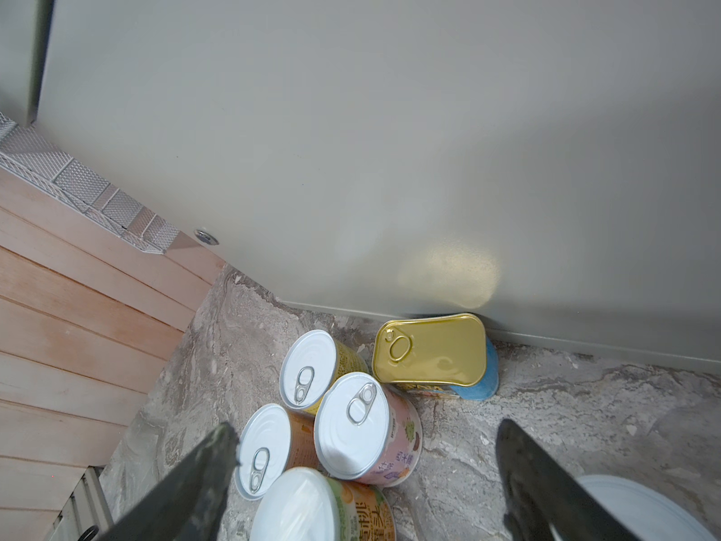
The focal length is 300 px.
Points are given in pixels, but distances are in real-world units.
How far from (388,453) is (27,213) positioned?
70.9 cm

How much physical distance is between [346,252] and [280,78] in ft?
0.43

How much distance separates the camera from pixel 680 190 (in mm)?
102

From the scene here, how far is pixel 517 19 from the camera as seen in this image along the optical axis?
79 millimetres

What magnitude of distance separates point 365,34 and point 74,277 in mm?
731

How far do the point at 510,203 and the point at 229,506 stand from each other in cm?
42.1

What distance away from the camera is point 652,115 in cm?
8.6

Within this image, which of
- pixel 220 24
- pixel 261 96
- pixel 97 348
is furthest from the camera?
pixel 97 348

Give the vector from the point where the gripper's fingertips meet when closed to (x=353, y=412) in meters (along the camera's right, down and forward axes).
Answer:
(-0.006, 0.062, 0.159)

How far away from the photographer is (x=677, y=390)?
0.19m

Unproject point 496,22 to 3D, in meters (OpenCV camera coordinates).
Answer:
(0.037, -0.064, 0.081)

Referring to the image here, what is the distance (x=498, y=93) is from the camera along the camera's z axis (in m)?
0.10

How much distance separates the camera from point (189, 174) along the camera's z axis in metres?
0.22

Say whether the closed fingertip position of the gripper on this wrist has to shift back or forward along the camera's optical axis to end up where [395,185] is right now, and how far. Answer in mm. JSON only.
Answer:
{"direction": "forward", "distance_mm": 58}

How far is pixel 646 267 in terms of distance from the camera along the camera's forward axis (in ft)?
0.45

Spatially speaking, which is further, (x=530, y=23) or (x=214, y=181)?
(x=214, y=181)

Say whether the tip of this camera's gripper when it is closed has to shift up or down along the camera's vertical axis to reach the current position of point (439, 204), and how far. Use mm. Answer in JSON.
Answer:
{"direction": "up", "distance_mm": 80}

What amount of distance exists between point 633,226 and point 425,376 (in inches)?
6.63

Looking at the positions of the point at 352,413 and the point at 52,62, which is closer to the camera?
the point at 52,62

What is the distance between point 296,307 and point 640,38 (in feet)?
1.43

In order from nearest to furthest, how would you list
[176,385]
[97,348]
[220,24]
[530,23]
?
[530,23]
[220,24]
[176,385]
[97,348]

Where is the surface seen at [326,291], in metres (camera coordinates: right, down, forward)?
(-0.040, 0.022, 0.348)

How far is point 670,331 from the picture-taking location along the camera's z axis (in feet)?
0.56

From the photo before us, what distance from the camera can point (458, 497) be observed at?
0.23m

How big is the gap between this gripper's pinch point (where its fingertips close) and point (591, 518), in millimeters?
58

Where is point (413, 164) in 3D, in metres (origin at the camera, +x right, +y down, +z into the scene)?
(0.024, -0.045, 0.136)

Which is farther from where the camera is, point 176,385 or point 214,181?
point 176,385
